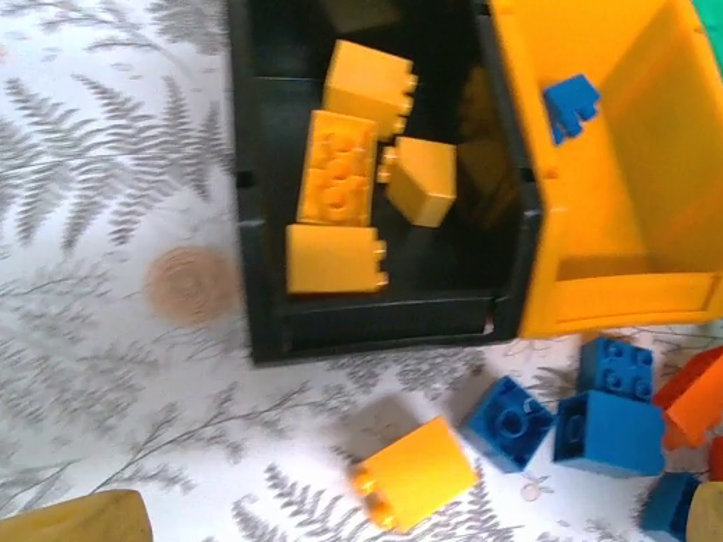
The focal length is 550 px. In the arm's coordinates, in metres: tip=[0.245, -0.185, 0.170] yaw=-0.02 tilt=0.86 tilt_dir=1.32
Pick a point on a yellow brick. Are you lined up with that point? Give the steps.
Yellow brick: at (423, 471)
Spot straight below the gripper: (323, 522)
Gap right in the image ≈ 0.037 m
Gap up in the image ≈ 0.019 m
Image right, in the arm's axes = (cos(yaw), sin(yaw)) = (cos(-0.02), sin(-0.02)) = (1.000, -0.020)
Image up, in the arm's axes = (-sin(yaw), cos(yaw)) = (0.020, 1.000)
Move = gap right × image right + gap up × image up = 0.037 × (1.000, -0.020) + 0.019 × (0.020, 1.000) = (0.037, 0.018) m
New position = tip + move = (0.245, -0.185) + (0.037, 0.018) = (0.282, -0.167) m
Length of the move = √(0.037² + 0.018²) = 0.041 m
Lined up (within 0.02 m)? 0.041 ≥ 0.02, so no
